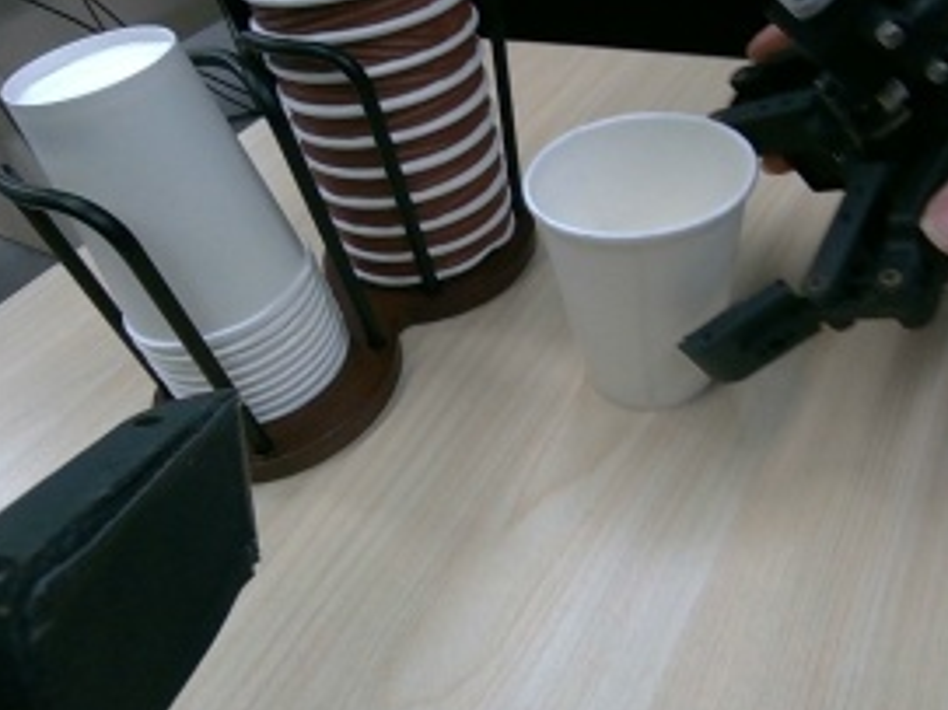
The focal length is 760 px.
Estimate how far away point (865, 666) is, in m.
0.216
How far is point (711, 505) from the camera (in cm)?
26.0
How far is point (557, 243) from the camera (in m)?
0.242
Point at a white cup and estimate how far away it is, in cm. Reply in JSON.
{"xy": [641, 176], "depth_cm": 27.9}
